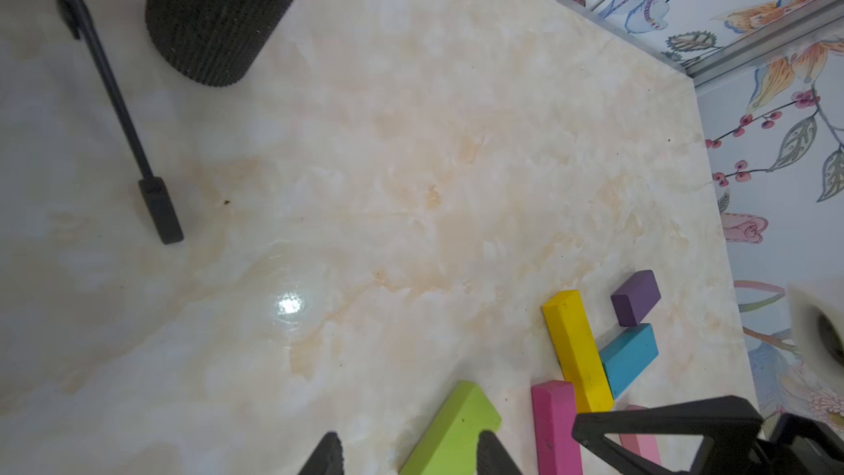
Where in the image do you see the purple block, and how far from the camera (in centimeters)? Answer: [635, 297], 29.7 cm
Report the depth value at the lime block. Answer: roughly 17.0 cm
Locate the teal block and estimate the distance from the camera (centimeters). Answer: [630, 359], 27.9 cm
